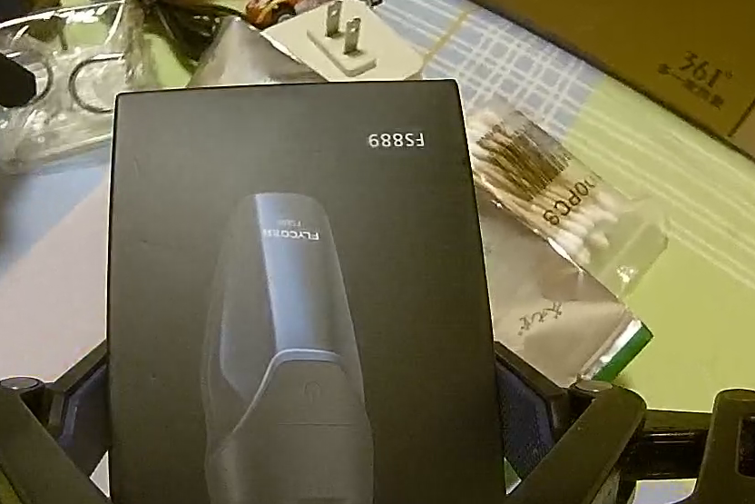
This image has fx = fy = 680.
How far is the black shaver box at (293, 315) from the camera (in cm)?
12.5
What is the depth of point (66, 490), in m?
0.07
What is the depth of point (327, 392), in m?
0.11
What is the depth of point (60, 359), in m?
0.23
